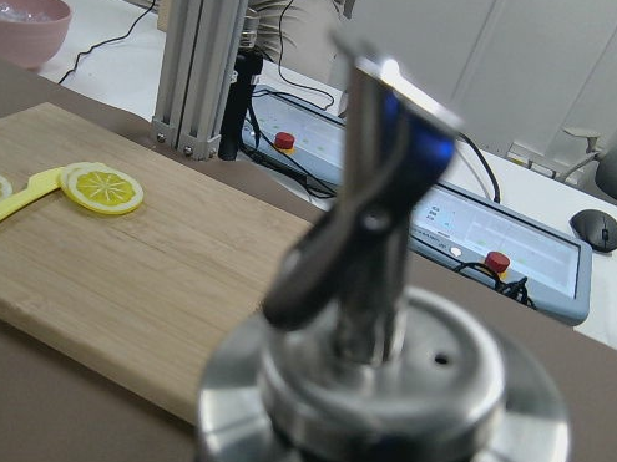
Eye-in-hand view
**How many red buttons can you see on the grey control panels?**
Two

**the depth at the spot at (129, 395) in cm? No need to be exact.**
About 33cm

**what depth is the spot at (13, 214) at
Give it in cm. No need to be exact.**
About 41cm

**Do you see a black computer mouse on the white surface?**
Yes

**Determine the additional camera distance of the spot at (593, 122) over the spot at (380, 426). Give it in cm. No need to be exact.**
About 204cm

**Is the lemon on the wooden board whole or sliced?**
Sliced

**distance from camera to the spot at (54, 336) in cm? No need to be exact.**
About 34cm

